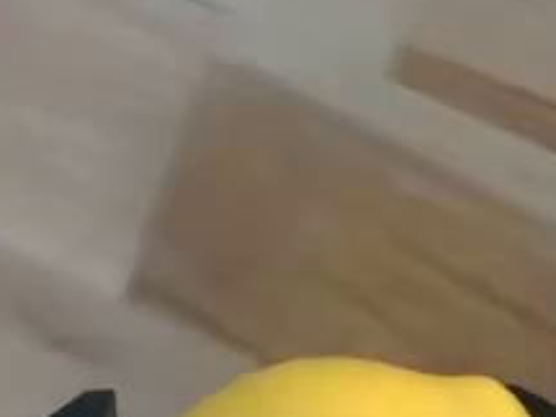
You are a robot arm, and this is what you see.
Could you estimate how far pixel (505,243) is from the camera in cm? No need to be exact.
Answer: 11 centimeters
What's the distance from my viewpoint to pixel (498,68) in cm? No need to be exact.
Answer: 10 centimeters
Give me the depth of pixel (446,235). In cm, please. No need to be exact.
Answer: 11 centimeters
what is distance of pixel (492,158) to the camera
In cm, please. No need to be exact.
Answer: 11 centimeters
